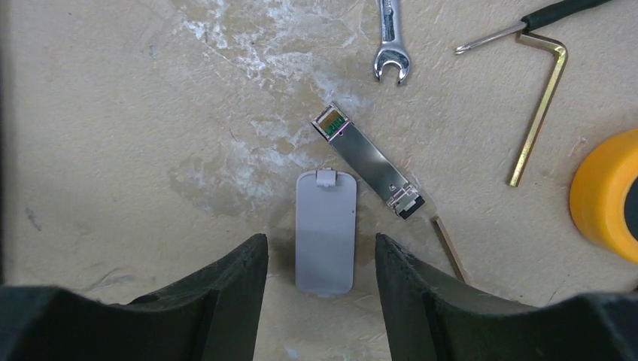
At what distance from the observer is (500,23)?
13.2 centimetres

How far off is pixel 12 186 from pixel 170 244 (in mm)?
84

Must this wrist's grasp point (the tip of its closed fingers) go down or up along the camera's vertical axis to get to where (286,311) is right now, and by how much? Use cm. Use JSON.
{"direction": "down", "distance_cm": 3.9}

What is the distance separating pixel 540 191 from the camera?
146mm

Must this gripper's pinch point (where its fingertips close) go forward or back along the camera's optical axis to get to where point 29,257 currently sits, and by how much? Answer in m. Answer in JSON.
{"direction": "forward", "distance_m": 0.023}

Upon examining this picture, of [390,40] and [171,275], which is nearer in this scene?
[390,40]

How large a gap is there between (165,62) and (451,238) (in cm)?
15.3

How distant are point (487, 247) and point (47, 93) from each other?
0.718ft

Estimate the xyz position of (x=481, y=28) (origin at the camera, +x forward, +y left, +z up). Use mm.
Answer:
(133, -64, 64)

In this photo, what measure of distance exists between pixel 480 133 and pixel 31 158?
21.3cm

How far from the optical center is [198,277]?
0.090 m

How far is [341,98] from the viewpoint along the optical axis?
14.3 centimetres

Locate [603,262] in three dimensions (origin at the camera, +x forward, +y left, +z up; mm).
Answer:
(151, -130, -36)

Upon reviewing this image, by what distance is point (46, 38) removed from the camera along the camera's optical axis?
0.145m

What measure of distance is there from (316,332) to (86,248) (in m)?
0.127

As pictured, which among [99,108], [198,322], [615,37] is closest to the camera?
[198,322]

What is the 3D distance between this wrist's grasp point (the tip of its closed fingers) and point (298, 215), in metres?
0.018

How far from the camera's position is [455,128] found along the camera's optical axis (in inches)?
5.61

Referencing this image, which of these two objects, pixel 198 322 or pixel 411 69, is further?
pixel 411 69

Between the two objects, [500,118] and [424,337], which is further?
[500,118]

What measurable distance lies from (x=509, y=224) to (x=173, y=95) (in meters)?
0.165

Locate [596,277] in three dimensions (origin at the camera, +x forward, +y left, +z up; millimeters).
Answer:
(153, -129, -44)

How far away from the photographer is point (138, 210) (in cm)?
16.1

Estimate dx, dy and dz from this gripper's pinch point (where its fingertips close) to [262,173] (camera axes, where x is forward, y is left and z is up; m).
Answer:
(0.004, 0.027, 0.032)

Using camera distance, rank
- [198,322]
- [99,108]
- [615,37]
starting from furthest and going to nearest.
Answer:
1. [99,108]
2. [615,37]
3. [198,322]

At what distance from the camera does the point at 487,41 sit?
13.0 centimetres

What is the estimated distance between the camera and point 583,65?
133mm
